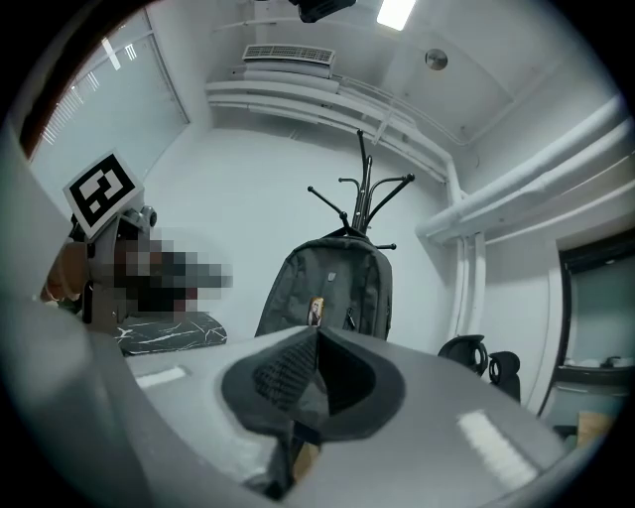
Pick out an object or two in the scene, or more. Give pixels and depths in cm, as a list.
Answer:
- backpack [326, 289]: 36.0 cm

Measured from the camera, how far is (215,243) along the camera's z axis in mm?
1076

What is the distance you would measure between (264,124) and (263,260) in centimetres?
163.8

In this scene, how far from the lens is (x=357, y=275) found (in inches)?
13.18

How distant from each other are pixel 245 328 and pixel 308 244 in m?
0.966

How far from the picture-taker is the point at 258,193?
121.8 cm

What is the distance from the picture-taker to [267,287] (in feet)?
3.518

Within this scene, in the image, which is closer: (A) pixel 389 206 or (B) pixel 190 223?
(B) pixel 190 223

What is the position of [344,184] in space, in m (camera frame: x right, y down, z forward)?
(0.255, -0.665, 1.380)

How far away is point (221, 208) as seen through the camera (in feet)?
3.748

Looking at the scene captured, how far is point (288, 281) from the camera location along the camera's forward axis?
0.394 meters

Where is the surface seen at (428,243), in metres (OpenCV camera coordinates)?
(1.174, -0.090, 1.400)

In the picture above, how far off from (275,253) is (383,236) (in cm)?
96.5

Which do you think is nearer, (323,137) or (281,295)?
(281,295)

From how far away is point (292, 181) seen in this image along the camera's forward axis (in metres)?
1.295

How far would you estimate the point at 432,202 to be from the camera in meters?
1.534

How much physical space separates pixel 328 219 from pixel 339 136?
44.90 inches

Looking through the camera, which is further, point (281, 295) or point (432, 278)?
point (432, 278)
